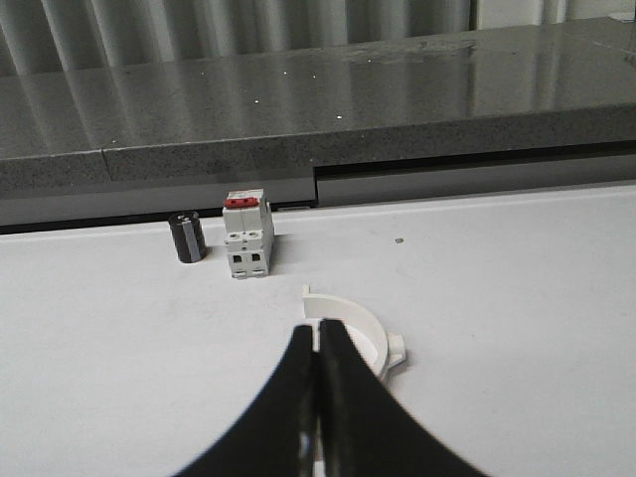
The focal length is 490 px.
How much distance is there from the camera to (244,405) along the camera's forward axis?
33.2 cm

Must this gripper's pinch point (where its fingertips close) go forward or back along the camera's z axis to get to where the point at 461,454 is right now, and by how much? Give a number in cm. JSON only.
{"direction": "forward", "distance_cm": 16.7}

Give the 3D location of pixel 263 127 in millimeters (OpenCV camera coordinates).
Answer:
(-60, -116, 572)

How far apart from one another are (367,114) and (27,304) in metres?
0.41

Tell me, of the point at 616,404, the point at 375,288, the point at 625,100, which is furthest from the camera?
the point at 625,100

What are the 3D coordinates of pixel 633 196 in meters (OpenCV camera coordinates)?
(0.341, -0.033, 0.529)

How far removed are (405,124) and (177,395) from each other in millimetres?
352

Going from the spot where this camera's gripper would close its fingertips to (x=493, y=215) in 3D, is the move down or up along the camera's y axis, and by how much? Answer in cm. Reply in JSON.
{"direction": "up", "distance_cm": 4.5}

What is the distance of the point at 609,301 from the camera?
15.19 inches

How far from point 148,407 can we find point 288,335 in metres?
0.11

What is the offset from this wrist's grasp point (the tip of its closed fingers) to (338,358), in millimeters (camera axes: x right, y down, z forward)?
(2, -7, -23)

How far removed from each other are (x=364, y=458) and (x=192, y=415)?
295mm

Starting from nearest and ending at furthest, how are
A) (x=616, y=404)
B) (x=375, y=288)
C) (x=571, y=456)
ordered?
1. (x=571, y=456)
2. (x=616, y=404)
3. (x=375, y=288)

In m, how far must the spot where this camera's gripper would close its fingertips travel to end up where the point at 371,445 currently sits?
0.05

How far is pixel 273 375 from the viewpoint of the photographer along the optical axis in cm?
8.9

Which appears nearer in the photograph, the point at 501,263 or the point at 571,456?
the point at 571,456

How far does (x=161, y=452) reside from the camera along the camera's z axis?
12.03 inches

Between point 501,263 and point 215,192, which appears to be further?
point 215,192

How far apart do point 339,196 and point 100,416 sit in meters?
0.34

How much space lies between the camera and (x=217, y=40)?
1.07 metres

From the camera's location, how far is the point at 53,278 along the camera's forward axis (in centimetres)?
49.8

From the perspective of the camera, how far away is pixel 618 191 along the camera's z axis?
543 mm

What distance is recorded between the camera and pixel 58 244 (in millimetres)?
561

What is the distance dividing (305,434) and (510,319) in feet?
1.13

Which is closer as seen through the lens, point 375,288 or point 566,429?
point 566,429

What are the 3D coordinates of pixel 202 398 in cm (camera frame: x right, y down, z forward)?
(-7.8, 11.9, 34.1)

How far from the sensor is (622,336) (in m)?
0.35
